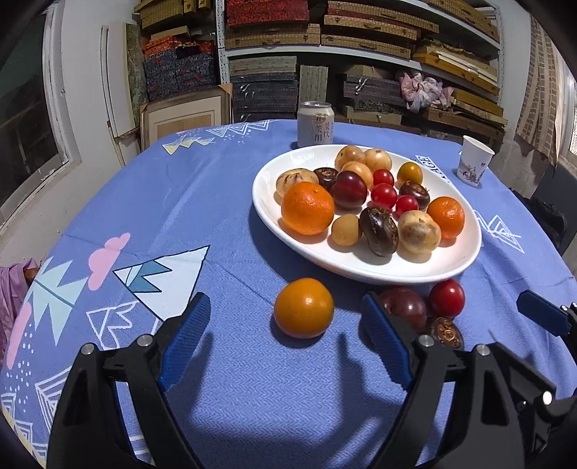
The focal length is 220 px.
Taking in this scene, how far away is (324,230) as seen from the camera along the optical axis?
0.673 ft

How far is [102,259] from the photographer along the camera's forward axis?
192 millimetres

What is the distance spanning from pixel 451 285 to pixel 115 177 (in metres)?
0.540

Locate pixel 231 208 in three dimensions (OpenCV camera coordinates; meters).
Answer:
(-0.062, -0.034, 0.252)

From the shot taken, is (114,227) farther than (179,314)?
Yes

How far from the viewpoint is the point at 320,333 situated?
129 millimetres

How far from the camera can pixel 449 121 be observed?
91.5 cm

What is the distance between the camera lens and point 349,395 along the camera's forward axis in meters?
0.108

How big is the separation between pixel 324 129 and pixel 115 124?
136.7 cm

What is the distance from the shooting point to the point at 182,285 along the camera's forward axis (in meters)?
0.174

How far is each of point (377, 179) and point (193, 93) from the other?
1.278 meters

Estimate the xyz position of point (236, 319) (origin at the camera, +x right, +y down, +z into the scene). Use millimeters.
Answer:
(-35, 60, 152)

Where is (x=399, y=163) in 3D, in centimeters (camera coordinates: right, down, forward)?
(17.3, -11.1, 29.1)

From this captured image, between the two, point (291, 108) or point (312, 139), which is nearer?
point (312, 139)

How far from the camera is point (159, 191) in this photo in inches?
11.58

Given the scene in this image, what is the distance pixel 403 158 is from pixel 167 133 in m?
1.352

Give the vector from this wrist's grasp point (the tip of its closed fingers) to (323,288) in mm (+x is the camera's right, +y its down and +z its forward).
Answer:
(24, -3, 5)

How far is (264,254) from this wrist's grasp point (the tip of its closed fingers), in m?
0.073

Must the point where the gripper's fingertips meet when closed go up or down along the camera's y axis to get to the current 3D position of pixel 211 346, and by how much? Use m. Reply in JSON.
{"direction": "down", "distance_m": 0.041}

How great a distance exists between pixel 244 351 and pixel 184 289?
0.076 m

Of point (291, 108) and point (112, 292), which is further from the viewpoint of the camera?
point (291, 108)

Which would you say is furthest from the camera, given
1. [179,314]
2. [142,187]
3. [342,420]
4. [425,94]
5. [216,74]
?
[216,74]

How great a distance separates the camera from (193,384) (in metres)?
0.113

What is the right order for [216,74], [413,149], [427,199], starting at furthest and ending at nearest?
[216,74] > [413,149] > [427,199]

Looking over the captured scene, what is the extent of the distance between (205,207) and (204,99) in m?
1.160

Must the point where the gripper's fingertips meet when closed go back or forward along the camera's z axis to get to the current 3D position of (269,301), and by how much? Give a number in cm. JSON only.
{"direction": "forward", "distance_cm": 3.2}

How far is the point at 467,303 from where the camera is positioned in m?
0.143
